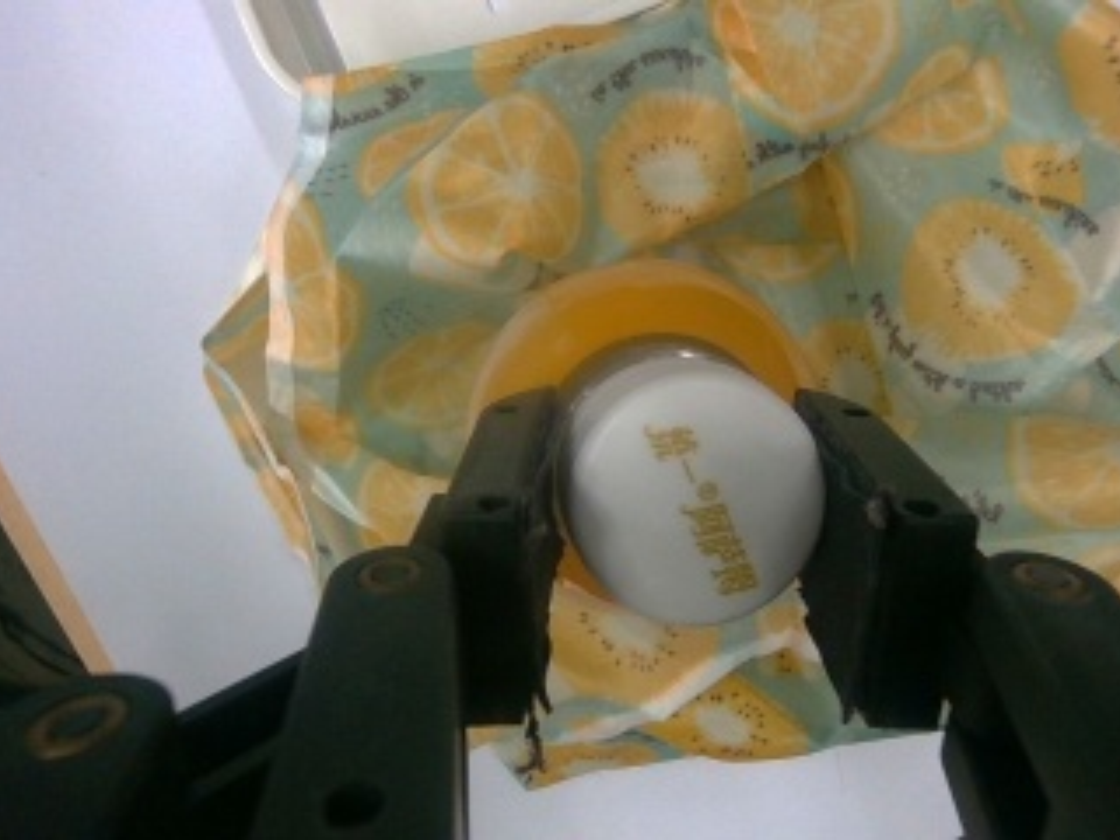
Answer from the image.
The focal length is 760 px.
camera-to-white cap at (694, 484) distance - 9.1 cm
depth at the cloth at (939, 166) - 21.8 cm
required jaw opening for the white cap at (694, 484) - 3.2 cm
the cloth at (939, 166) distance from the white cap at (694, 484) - 17.4 cm
